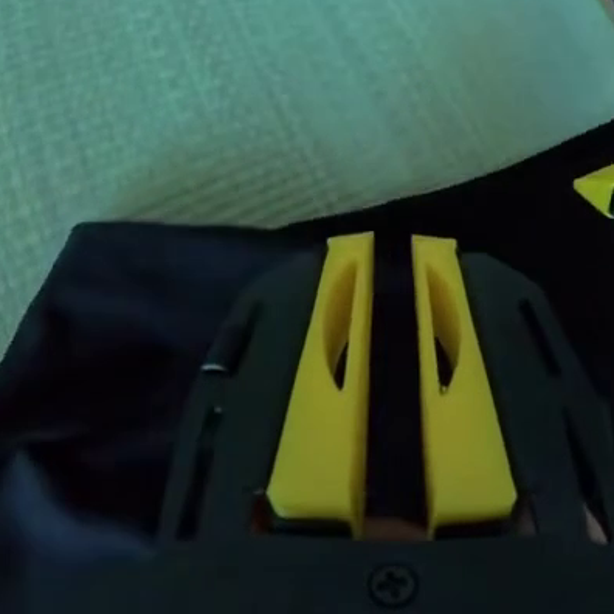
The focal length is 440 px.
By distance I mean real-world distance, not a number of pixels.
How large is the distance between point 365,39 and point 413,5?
100 mm

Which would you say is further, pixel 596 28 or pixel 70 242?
pixel 596 28

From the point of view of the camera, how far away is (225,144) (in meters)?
0.321

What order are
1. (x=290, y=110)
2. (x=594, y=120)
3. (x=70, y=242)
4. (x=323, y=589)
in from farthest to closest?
(x=594, y=120)
(x=290, y=110)
(x=70, y=242)
(x=323, y=589)

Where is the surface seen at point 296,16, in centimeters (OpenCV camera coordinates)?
(-2.0, -27.0, 35.6)

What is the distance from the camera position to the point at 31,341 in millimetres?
245

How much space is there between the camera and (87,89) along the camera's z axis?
290 millimetres

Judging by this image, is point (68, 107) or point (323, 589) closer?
point (323, 589)

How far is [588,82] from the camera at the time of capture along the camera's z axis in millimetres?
510

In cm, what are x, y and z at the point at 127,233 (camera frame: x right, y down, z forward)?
(-11.3, -4.3, 26.2)

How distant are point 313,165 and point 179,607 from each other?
0.330 metres

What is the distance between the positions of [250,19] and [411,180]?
0.209 meters

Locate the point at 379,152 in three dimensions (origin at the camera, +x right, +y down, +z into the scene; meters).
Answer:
(0.061, -0.135, 0.364)

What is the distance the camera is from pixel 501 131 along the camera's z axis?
1.384 ft

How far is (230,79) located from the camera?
0.328m

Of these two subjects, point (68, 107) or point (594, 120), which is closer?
point (68, 107)

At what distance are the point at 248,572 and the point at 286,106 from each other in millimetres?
350

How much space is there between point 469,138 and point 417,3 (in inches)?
7.09

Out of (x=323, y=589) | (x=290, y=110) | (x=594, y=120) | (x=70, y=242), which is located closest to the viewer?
(x=323, y=589)

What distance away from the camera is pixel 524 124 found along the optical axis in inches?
17.23

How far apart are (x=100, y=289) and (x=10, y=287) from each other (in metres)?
0.072

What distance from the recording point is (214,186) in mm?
315

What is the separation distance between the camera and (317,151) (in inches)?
13.57
